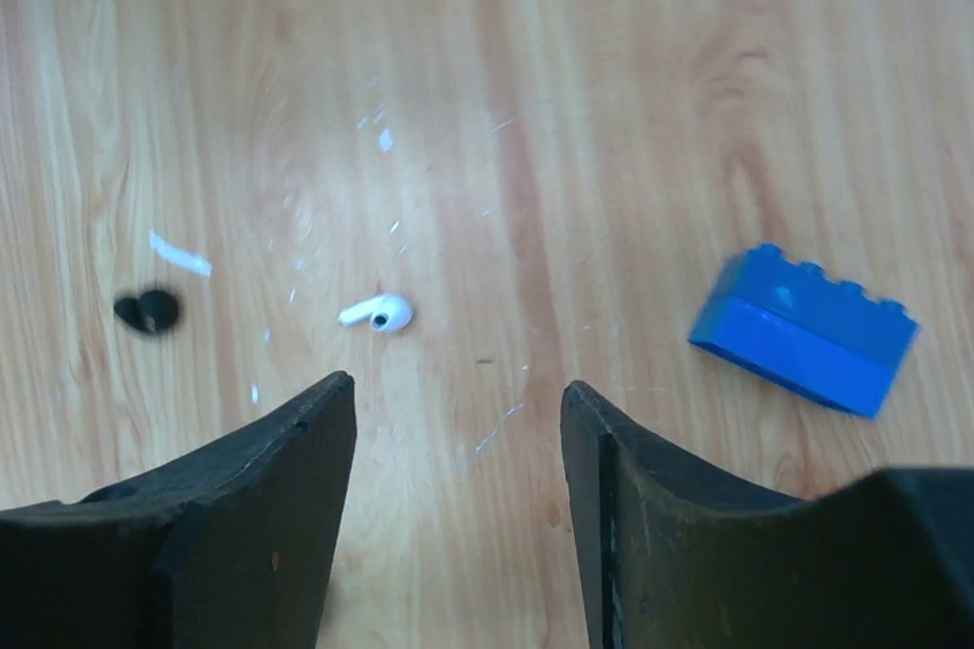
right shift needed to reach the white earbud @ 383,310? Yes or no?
No.
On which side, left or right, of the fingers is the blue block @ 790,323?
Right, judging by the image.
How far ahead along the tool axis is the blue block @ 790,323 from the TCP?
Roughly 52 millimetres ahead of the tips.
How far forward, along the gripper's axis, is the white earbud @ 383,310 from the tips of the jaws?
81 millimetres or so.
